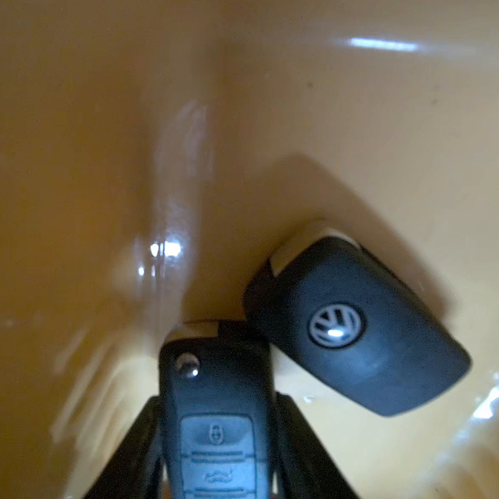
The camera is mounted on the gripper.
Would the badged key seen at (356,328) sit on the left once the photo is rotated through 180 degrees?
Yes
Would sliding the badged key seen at (356,328) a little rightward in the image bring it nearer to the black car key seen at (215,430)?
No
